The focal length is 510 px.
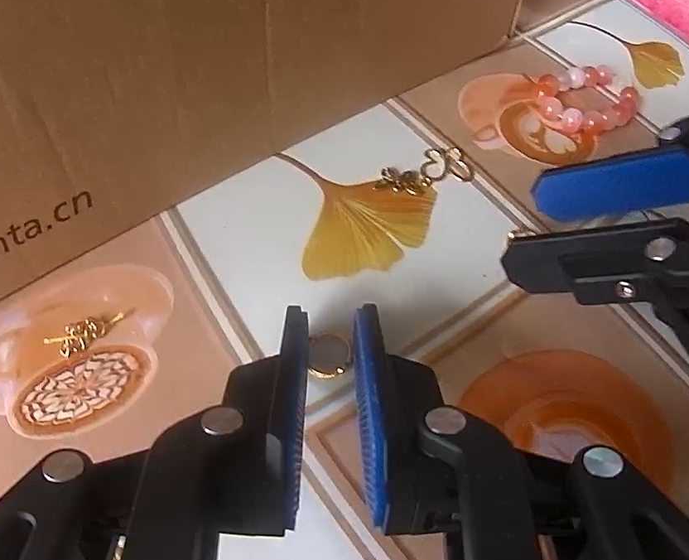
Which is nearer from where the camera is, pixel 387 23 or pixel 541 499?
pixel 541 499

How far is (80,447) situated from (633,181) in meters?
0.164

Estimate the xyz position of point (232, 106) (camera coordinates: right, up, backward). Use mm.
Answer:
(-33, 50, -139)

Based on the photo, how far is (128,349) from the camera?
0.416ft

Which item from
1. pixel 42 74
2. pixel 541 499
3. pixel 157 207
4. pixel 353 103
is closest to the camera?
pixel 541 499

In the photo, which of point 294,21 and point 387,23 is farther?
point 387,23

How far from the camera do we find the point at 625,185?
0.129 m

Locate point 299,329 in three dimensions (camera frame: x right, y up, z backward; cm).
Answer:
(-1.0, -1.1, -11.3)

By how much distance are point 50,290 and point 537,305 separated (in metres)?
0.143

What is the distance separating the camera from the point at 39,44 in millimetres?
86

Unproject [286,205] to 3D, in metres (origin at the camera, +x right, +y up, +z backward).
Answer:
(-0.018, 0.023, -0.157)

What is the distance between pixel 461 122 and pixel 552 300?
0.080m

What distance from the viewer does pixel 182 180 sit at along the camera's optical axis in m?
0.148

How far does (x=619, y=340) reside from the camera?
0.134 m

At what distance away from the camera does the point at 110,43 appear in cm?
9.9

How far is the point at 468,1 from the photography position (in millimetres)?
175

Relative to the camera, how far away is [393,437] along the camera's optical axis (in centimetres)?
8.0

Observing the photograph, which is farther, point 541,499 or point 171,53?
point 171,53

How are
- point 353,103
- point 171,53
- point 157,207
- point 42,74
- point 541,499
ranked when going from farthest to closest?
point 353,103, point 157,207, point 171,53, point 42,74, point 541,499

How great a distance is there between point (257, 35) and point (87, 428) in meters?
0.114

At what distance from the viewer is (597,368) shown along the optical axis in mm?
129

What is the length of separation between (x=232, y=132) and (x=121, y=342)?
0.231 feet

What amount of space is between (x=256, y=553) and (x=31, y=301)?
95 millimetres
